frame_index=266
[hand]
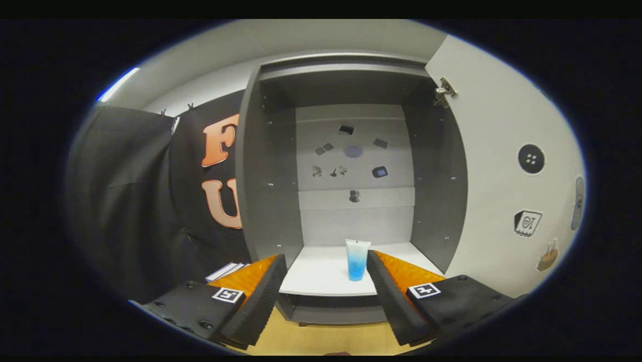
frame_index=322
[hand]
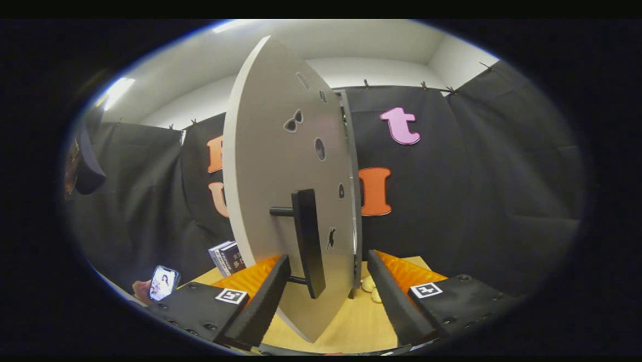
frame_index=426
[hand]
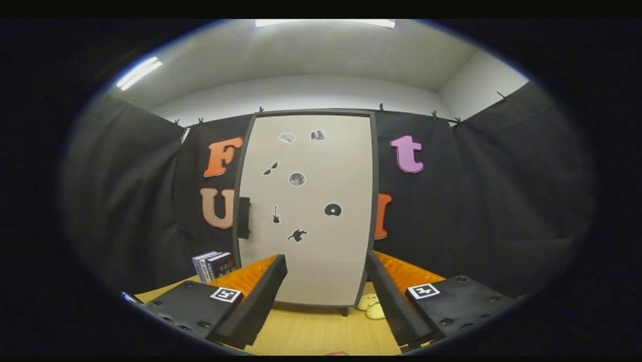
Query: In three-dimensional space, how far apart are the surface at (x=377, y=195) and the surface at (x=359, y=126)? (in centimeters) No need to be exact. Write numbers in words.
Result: twenty-four centimetres
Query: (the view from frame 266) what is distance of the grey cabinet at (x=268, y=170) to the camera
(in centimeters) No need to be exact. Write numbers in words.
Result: thirty-six centimetres
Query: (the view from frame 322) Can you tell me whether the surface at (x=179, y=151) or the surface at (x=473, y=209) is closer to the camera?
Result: the surface at (x=473, y=209)
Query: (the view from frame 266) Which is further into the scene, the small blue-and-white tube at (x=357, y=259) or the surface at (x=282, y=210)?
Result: the surface at (x=282, y=210)
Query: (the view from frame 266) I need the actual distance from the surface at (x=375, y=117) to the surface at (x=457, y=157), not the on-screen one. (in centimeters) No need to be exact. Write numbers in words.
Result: thirty-two centimetres
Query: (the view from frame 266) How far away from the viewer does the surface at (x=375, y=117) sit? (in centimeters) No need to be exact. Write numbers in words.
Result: fifty-two centimetres
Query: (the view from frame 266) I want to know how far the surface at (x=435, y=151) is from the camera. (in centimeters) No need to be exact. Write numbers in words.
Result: thirty-seven centimetres
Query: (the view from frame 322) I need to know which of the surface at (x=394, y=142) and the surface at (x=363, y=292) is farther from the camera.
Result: the surface at (x=394, y=142)
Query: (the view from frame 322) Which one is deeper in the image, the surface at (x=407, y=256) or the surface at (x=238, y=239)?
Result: the surface at (x=407, y=256)
